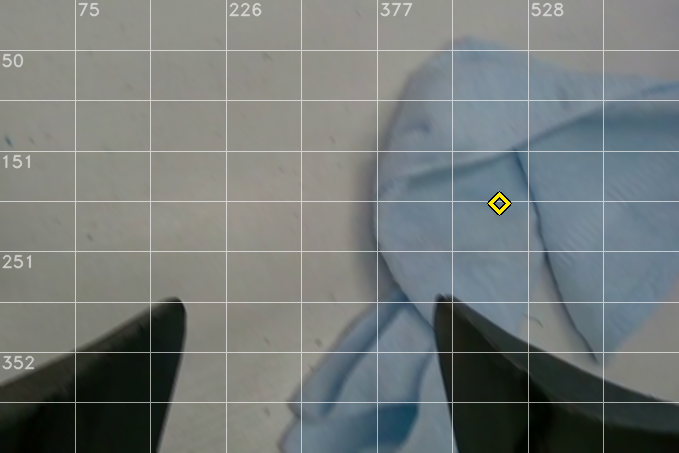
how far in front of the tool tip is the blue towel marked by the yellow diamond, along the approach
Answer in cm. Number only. 19.4
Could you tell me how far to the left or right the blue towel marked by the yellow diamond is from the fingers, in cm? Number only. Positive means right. +13.6
